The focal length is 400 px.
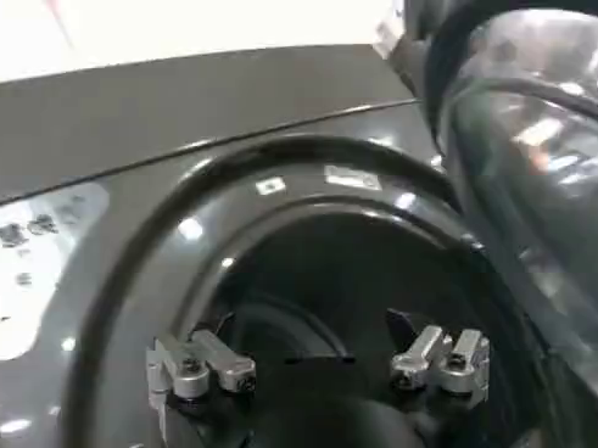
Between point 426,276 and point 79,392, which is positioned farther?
point 426,276

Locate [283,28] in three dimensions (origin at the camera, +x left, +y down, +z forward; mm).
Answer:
(78, -957, 1975)

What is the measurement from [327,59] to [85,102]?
33.1cm

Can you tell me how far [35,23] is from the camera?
4.640ft

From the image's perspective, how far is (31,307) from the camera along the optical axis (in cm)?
30.9

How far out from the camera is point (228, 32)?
70.94 inches

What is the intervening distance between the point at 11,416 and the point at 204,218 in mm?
221

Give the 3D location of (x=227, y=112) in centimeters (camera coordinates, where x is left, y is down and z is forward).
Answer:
(8.2, -12.6, 45.7)

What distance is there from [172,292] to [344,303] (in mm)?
231

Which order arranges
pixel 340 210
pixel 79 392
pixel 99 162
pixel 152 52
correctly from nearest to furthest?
pixel 79 392, pixel 99 162, pixel 340 210, pixel 152 52

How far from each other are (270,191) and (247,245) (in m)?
0.074

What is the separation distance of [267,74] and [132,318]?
13.22 inches

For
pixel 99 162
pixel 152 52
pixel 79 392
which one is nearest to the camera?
pixel 79 392

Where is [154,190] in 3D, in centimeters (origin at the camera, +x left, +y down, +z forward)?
(14.0, -3.2, 38.8)

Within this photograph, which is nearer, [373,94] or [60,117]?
[60,117]

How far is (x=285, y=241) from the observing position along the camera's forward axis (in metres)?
0.459

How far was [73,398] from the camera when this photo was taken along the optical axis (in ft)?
0.969

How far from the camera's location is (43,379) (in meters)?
0.291

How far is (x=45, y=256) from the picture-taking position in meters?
0.329

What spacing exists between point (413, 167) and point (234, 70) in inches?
10.38

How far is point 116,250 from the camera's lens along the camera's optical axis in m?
0.353

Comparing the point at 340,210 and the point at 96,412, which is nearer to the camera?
the point at 96,412

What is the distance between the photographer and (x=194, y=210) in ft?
1.340
